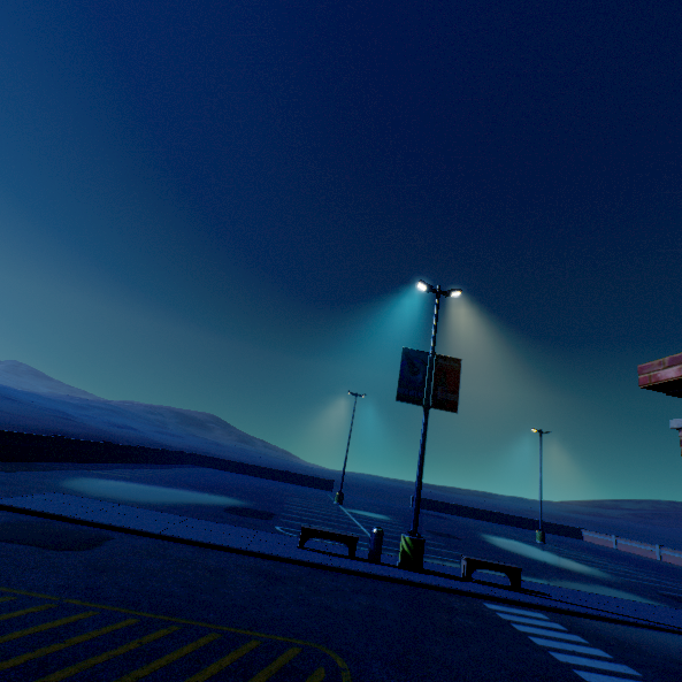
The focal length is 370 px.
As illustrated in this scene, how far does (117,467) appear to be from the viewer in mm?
26076

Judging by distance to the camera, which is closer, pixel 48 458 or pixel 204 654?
pixel 204 654

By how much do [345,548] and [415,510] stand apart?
2856mm

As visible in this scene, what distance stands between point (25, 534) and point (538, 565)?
68.8 feet

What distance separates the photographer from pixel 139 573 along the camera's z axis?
690 cm

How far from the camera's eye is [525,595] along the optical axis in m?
10.7

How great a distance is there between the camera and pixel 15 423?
3039cm

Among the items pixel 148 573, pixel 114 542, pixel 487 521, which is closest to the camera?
pixel 148 573

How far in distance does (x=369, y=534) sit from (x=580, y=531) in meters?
50.3

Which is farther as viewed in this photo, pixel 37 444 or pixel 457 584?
pixel 37 444

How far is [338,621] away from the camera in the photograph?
647cm

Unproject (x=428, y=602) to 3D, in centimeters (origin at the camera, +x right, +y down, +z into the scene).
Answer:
(206, 623, 866)

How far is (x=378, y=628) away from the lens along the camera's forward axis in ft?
21.4

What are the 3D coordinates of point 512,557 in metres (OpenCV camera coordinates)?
(9.05, 11.56, 19.42)

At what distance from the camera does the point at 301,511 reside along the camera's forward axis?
2154cm

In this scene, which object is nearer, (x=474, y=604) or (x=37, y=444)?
(x=474, y=604)

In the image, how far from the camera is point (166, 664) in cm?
425

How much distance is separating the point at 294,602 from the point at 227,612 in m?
1.54

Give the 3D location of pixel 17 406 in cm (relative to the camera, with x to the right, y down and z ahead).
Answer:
(-4611, 968, 5197)

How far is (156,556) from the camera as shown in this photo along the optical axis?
26.6 feet

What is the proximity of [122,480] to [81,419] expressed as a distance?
7059 cm

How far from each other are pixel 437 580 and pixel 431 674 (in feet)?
19.1

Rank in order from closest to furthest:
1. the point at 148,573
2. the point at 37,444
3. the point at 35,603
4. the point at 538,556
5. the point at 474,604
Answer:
the point at 35,603
the point at 148,573
the point at 474,604
the point at 37,444
the point at 538,556
